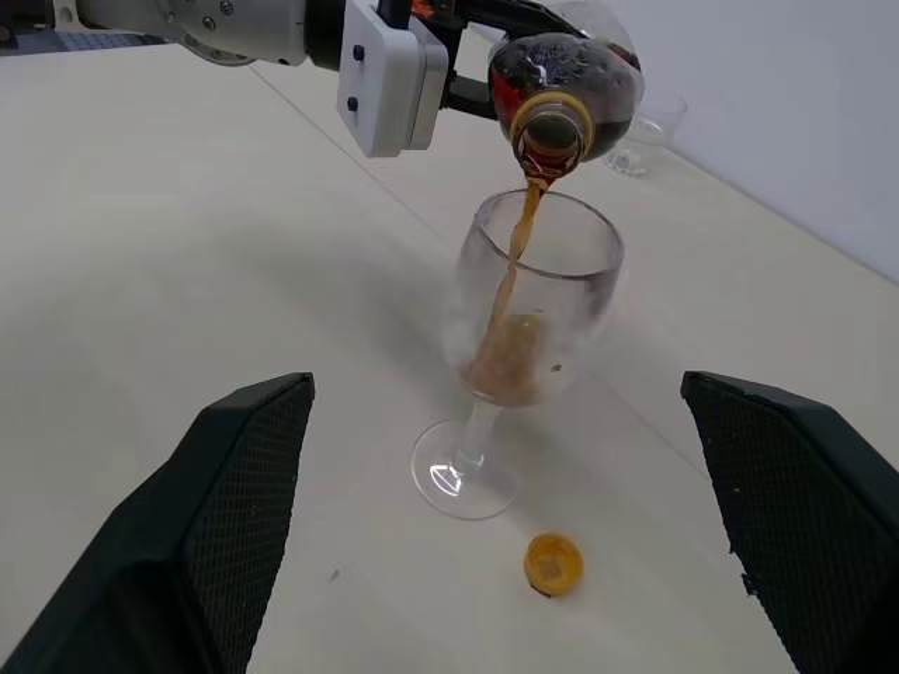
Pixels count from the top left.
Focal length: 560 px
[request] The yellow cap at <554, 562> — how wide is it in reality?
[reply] about 3.0 centimetres
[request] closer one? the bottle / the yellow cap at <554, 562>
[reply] the bottle
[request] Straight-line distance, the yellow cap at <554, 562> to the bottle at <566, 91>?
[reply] about 22.5 centimetres
